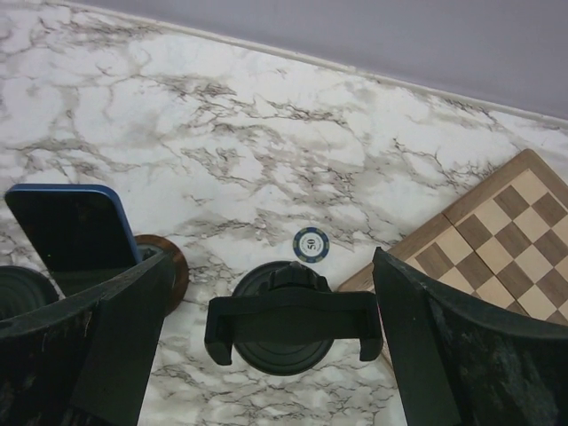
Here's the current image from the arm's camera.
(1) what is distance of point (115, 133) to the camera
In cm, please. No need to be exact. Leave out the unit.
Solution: 42
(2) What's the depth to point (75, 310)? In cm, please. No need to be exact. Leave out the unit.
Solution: 9
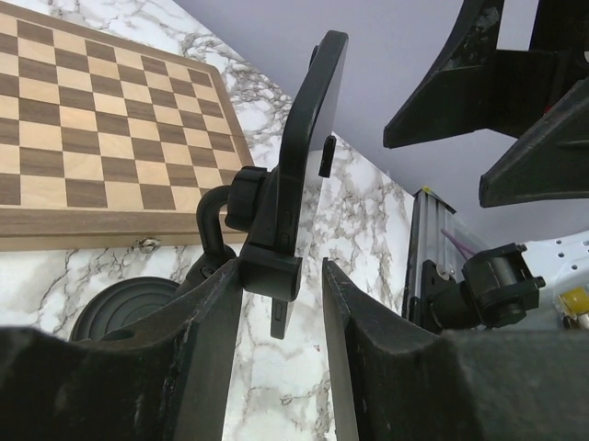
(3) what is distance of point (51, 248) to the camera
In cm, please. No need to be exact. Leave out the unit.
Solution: 29
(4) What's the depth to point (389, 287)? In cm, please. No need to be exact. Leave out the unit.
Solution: 51
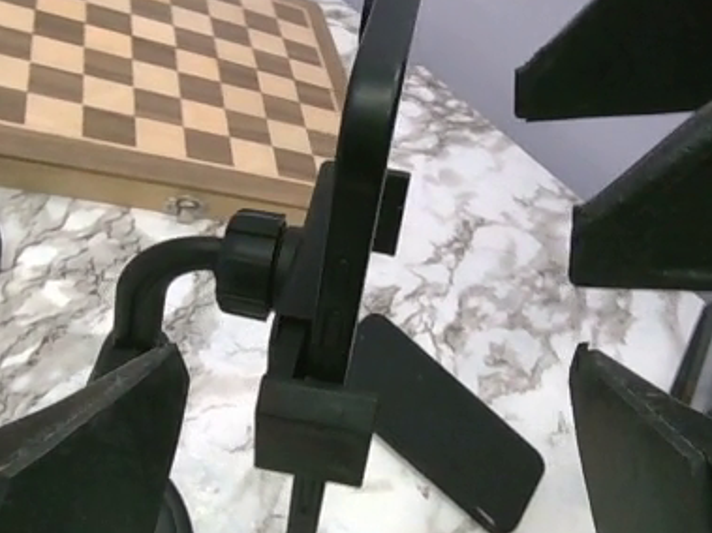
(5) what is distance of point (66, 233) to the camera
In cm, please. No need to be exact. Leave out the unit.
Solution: 42
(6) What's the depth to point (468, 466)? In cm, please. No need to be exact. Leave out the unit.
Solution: 42
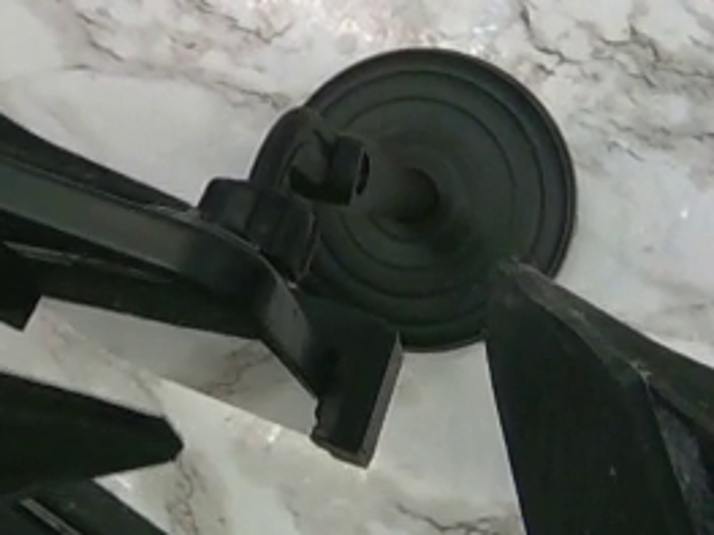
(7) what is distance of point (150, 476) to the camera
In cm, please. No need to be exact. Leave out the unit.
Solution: 43
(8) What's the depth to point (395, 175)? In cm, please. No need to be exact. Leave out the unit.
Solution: 39
